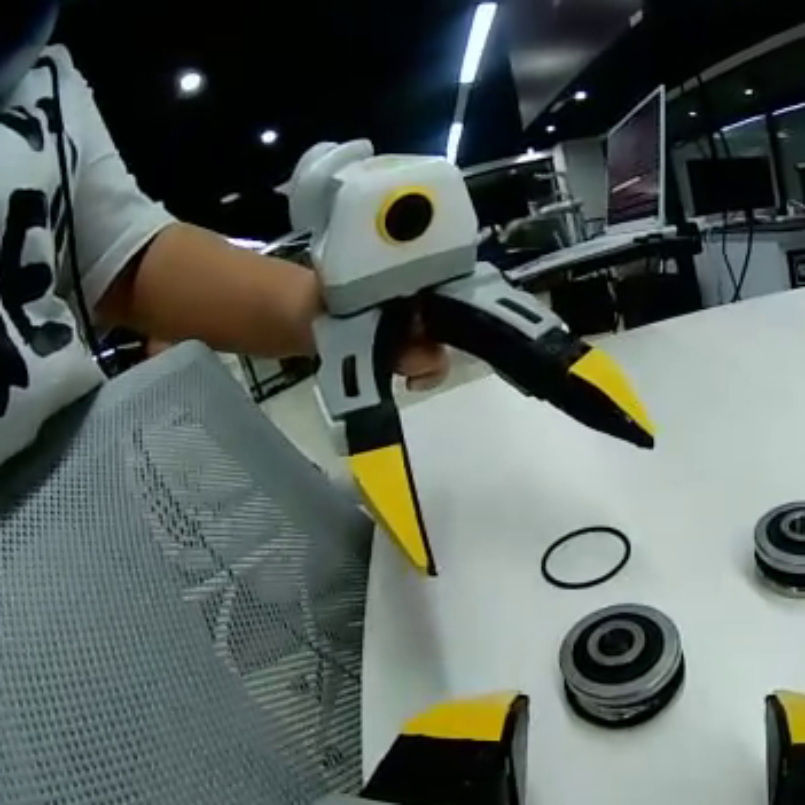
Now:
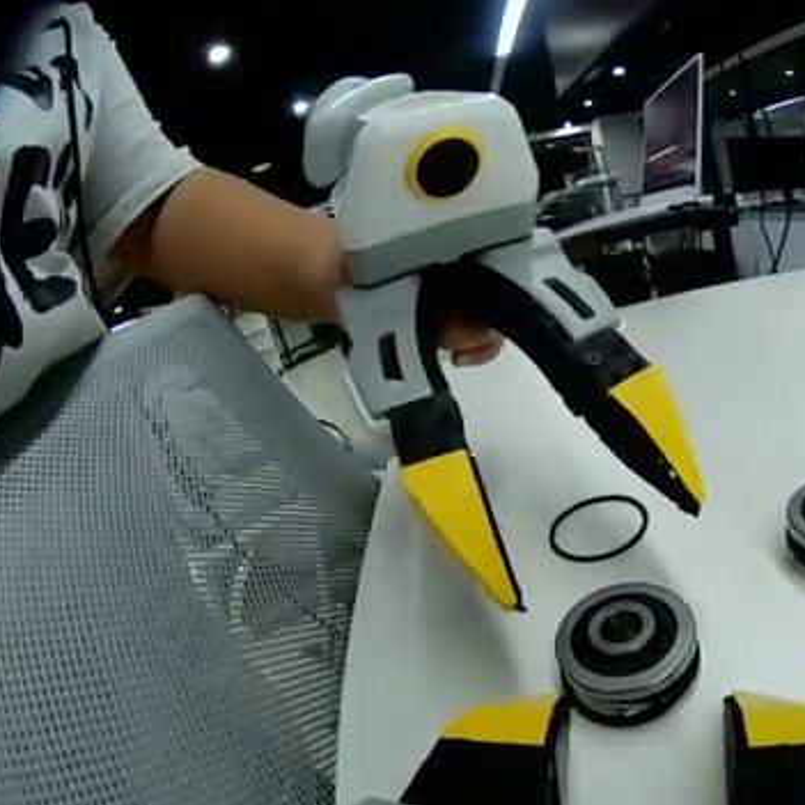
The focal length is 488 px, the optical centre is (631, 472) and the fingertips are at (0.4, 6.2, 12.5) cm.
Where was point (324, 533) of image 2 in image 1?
[310, 565]
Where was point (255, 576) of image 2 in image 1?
[250, 608]
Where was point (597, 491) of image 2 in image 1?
[582, 523]
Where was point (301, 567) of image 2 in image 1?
[294, 599]
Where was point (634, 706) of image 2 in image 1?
[629, 710]
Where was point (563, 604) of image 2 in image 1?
[562, 623]
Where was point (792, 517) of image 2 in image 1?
[758, 539]
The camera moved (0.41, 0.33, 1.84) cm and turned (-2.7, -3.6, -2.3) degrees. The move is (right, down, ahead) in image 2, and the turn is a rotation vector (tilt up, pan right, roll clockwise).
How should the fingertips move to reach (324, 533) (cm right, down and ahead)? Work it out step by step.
Match in image 1: (310, 565)
Lens distortion: too large to triangulate
Depth by eye: about 23.2 cm
Right of the camera: about -17.1 cm
Down from the camera: about 3.4 cm
Offset = (right, down, depth) - fingertips = (-17.1, 3.4, 23.2) - (0.4, 6.2, 12.5) = (-17.5, -2.8, 10.7) cm
Is that point where the fingertips would close? no
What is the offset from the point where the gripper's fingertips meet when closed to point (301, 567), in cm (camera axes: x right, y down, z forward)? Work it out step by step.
Match in image 1: (294, 599)
Lens distortion: too large to triangulate
Depth by eye: about 20.2 cm
Right of the camera: about -16.7 cm
Down from the camera: about 4.8 cm
Offset = (right, down, depth) - fingertips = (-16.7, 4.8, 20.2) - (0.4, 6.2, 12.5) = (-17.1, -1.4, 7.7) cm
Is that point where the fingertips would close? no
